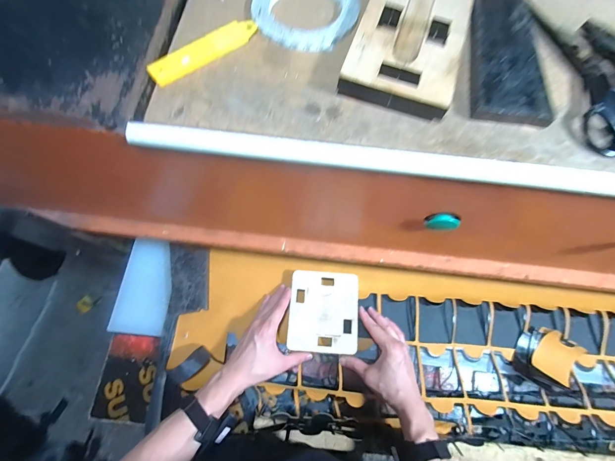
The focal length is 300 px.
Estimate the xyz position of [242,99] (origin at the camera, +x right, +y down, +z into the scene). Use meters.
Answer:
(-0.067, -0.135, 0.309)

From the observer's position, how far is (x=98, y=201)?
1.997 feet

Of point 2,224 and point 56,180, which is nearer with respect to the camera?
point 56,180

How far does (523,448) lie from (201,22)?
31.82 inches

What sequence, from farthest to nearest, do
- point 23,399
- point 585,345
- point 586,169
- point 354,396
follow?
point 23,399
point 585,345
point 354,396
point 586,169

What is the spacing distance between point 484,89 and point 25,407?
78.30 inches

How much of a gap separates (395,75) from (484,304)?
479mm

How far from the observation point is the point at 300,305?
56.7 cm

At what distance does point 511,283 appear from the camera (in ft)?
1.79

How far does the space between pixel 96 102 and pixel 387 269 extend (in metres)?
0.49

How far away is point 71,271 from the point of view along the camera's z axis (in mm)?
1477

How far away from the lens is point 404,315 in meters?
0.59

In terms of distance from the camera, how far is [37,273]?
152.8cm

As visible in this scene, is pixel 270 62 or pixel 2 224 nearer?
pixel 270 62

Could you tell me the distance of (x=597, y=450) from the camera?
50.3 centimetres

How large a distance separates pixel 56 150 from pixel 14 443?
1.50 meters

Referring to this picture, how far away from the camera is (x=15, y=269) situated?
1.48 m

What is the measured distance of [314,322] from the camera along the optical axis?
1.830ft

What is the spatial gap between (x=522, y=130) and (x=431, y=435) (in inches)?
16.67

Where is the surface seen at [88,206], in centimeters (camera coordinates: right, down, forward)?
(-43.7, -4.9, 59.9)

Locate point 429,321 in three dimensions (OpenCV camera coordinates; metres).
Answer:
(0.237, 0.177, 0.583)

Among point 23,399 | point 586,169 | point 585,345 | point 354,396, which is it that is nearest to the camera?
point 586,169
